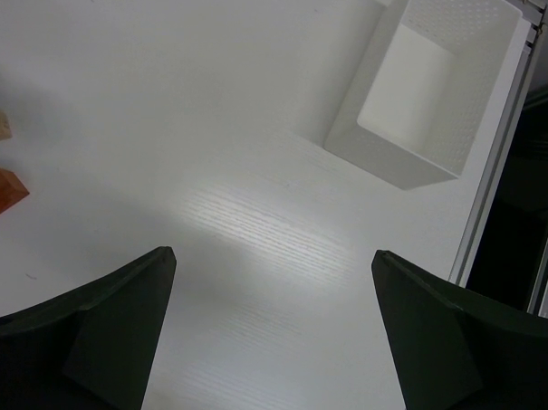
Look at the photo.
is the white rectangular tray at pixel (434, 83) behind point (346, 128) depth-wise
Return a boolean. true
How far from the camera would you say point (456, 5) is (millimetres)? It's 402 millimetres away.
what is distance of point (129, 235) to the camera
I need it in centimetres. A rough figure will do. About 38 centimetres from the camera.
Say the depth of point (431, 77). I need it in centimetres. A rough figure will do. Its depth is about 46 centimetres.
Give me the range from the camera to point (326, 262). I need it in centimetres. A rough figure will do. The camera is 42 centimetres from point (326, 262).
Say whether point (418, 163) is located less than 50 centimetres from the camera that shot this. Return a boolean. true
